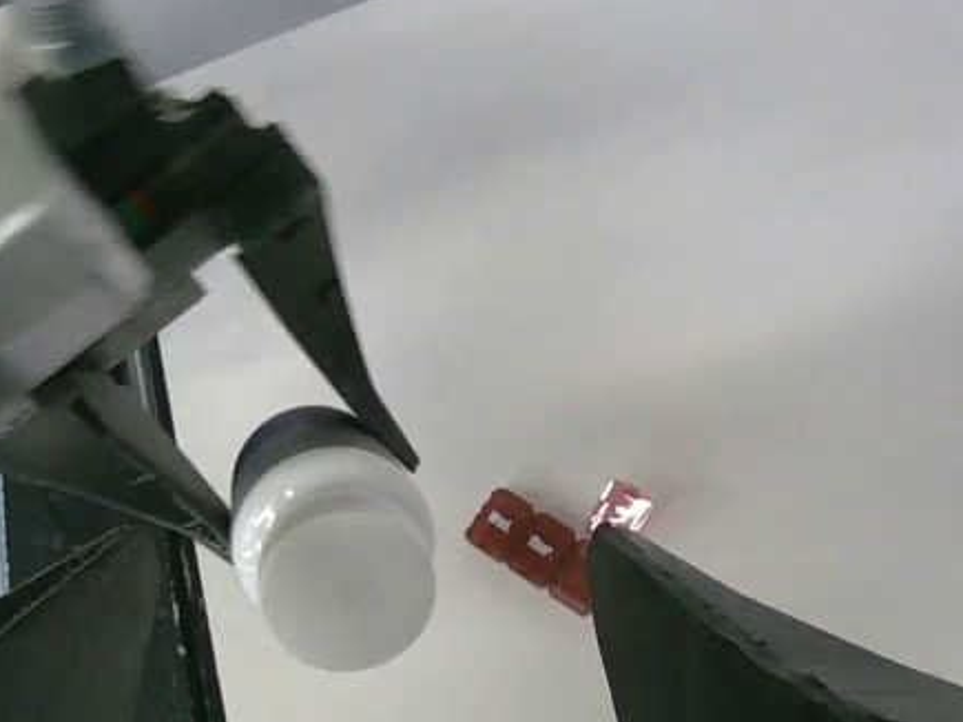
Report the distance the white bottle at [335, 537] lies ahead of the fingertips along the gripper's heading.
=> 0.020 m ahead.
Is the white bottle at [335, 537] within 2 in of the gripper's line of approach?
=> Yes.
